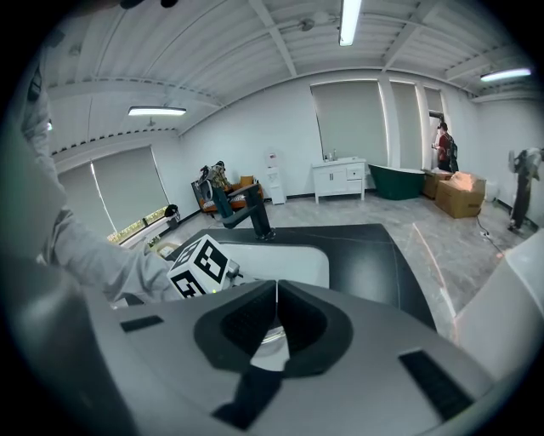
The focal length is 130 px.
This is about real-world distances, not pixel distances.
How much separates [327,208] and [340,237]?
6.930 feet

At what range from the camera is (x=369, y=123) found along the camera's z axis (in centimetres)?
199.3

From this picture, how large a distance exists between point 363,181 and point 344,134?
110.2cm

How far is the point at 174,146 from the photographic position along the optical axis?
3086 millimetres

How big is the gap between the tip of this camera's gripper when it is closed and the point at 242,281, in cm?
14.6

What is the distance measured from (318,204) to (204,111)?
3728mm

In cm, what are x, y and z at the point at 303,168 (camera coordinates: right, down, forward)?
(61.6, -112.5, 278.2)

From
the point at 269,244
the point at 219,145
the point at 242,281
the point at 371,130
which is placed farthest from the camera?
the point at 219,145

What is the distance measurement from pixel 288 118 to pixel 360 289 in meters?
3.16

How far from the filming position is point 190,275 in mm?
141

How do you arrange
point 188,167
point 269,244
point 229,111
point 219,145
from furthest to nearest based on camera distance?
point 188,167, point 219,145, point 229,111, point 269,244

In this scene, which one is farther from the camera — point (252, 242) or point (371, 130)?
point (371, 130)

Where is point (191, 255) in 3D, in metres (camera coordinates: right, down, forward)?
(-0.116, 0.052, 0.152)

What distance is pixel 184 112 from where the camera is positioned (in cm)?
179.5

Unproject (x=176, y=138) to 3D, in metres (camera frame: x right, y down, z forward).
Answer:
(-3.188, -2.517, 3.074)

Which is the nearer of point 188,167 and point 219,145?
point 219,145

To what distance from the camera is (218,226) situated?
2615mm

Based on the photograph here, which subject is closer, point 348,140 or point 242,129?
point 348,140

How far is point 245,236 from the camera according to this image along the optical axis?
48.2 cm

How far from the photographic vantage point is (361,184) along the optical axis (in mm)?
2178

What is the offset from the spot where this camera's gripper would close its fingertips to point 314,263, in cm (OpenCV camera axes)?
(11.2, 7.7, 23.8)

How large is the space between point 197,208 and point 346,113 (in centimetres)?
494.1

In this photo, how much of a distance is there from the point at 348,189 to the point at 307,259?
2440mm

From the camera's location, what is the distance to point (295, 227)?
1.510 ft

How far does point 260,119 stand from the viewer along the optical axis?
2516 mm

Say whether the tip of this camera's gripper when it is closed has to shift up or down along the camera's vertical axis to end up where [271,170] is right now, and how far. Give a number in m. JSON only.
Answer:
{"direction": "up", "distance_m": 1.084}

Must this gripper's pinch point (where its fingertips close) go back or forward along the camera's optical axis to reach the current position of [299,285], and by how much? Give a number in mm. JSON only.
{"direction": "back", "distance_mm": 19}
